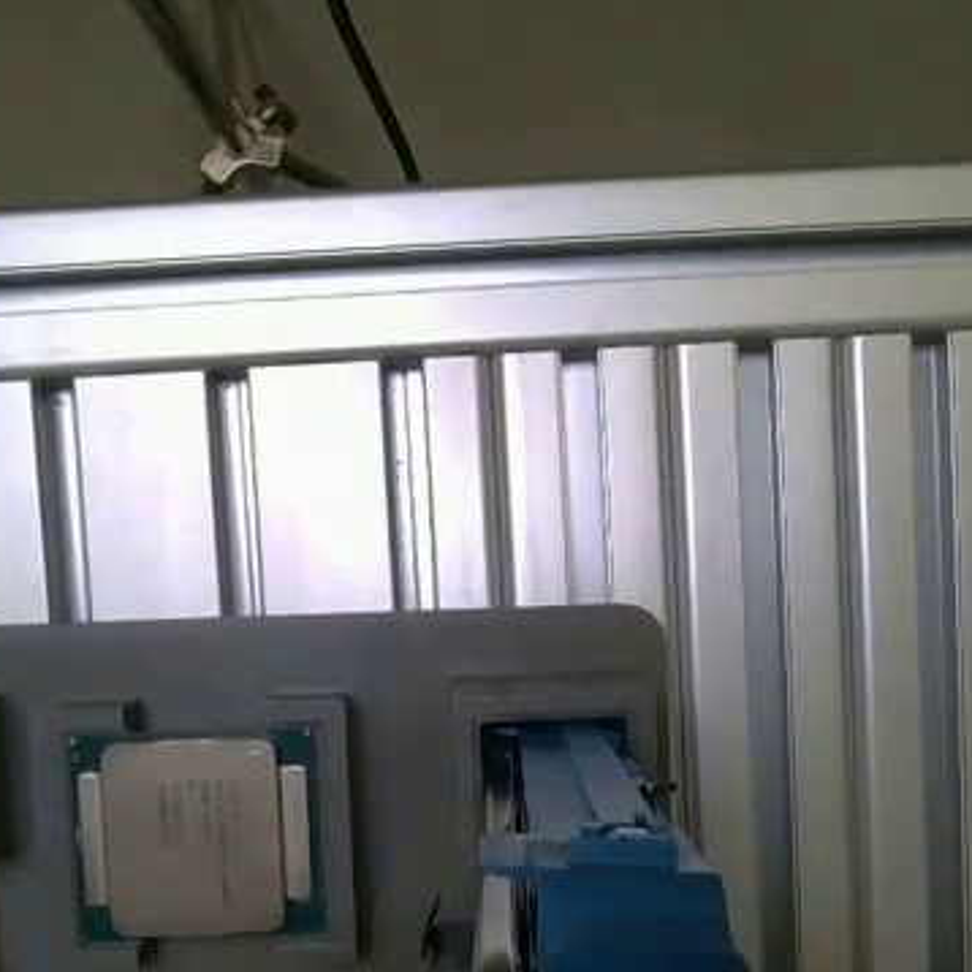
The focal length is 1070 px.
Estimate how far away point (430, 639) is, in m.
0.236
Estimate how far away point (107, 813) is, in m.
0.223
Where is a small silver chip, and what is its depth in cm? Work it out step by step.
Position in the image: (191, 805)
Edges: (187, 738), (197, 934)
Size in the image = √((197 − 187)² + (934 − 738)²) = 196 px
Real size ≈ 4.2 cm
Distance from the camera = focal length × real size / size in the image = 1070 × 4.2 / 196 = 22.9 cm
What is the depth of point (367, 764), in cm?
23.5
